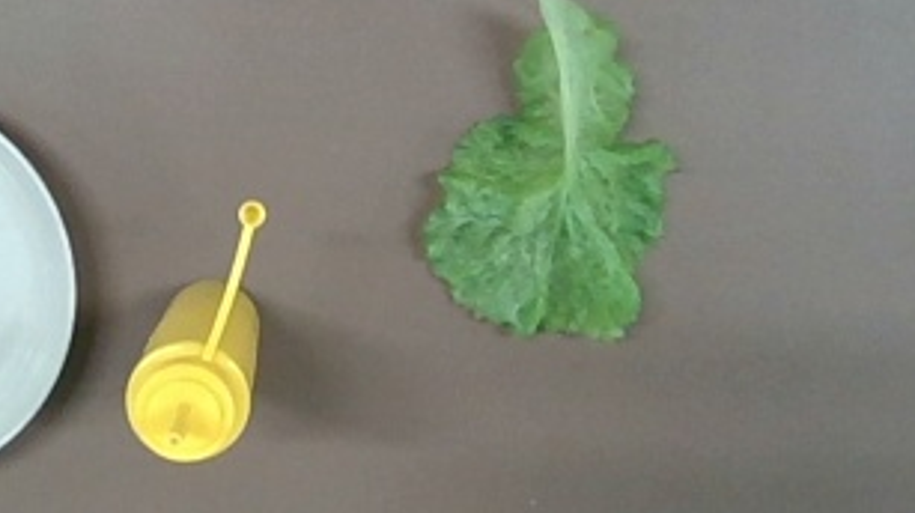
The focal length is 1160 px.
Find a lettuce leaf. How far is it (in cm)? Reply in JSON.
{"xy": [537, 234], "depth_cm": 55.8}
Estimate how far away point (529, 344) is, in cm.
58.4
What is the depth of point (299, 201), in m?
0.577
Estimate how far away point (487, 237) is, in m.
0.564
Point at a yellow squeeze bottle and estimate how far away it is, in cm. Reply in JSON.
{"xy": [186, 392], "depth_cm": 43.1}
